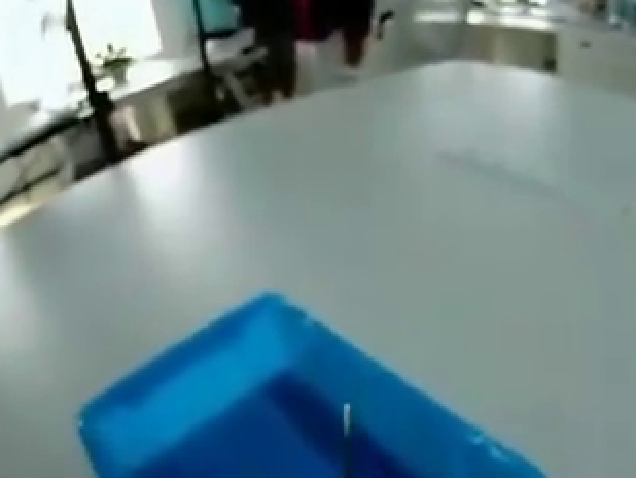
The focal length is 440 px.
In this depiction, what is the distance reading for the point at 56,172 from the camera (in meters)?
3.544

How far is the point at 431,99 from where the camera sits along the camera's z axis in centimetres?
73.4

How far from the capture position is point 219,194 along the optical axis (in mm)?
502

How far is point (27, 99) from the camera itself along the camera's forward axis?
3217 millimetres

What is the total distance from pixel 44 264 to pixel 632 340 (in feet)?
1.866

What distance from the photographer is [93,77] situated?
33.69 inches

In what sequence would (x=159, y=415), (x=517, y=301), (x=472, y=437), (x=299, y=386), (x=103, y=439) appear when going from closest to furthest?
(x=472, y=437), (x=103, y=439), (x=159, y=415), (x=299, y=386), (x=517, y=301)

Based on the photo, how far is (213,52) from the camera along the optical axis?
7.122ft

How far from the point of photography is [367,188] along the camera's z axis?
450 mm

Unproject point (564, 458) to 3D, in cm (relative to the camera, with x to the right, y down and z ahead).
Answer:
(12.0, 10.4, 16.8)

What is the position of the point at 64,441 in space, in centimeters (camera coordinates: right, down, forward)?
(-16.4, 12.3, 22.2)

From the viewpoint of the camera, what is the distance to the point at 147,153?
733 millimetres

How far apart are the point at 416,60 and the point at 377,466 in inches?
64.42

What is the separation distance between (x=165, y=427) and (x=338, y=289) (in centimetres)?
15.8

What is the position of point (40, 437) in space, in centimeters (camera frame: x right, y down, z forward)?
(-18.9, 12.5, 22.7)

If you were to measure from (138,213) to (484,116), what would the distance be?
1.685 feet

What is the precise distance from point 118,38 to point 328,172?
3.960m

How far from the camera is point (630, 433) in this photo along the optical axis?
167 mm

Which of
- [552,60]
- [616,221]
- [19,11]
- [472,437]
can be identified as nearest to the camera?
[472,437]

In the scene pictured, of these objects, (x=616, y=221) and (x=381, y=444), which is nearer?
(x=381, y=444)

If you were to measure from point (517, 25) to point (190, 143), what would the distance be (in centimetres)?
273.8

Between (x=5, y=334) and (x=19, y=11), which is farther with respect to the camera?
(x=19, y=11)

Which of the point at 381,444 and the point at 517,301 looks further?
the point at 517,301
